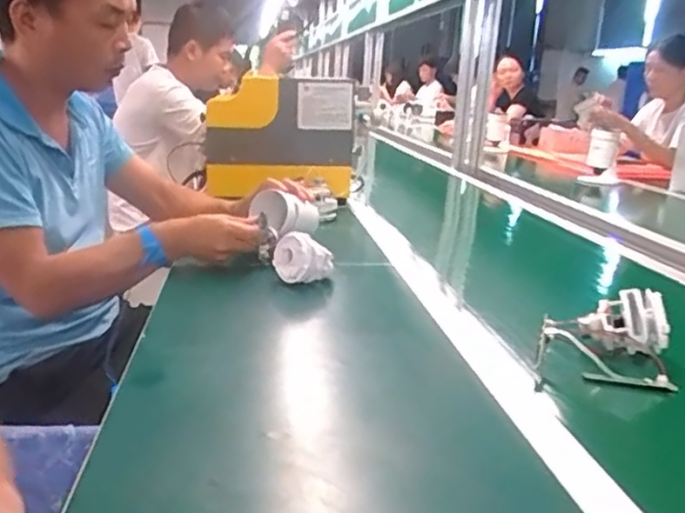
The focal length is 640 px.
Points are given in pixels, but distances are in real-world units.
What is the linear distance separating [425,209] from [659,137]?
2.469 ft

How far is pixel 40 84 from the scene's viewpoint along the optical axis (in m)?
0.926

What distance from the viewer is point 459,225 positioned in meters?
2.266

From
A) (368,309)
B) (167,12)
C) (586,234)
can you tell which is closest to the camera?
(368,309)

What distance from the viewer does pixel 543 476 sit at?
0.480m

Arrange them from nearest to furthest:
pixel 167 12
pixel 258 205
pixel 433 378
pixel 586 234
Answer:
1. pixel 433 378
2. pixel 258 205
3. pixel 586 234
4. pixel 167 12

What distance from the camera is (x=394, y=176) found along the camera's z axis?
236.2cm

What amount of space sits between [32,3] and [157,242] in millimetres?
369

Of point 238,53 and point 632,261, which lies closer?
point 632,261

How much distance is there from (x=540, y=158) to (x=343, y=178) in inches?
61.00

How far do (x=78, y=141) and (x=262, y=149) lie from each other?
475 millimetres

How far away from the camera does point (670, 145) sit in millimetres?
2021

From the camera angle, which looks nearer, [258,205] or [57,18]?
[57,18]

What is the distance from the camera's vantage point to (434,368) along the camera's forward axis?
2.161 feet

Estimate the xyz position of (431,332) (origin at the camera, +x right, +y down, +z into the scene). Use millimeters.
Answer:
(100, 86, 731)

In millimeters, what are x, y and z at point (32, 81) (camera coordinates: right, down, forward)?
(-455, -258, 915)

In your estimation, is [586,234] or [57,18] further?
[586,234]

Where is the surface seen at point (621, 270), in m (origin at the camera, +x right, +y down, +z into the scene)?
(0.496, 0.026, 1.178)

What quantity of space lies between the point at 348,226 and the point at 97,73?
0.608 meters

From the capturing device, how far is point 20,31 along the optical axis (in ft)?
2.842

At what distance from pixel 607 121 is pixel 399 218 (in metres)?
0.744

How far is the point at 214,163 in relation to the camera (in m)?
1.454

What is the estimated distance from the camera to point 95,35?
2.887ft
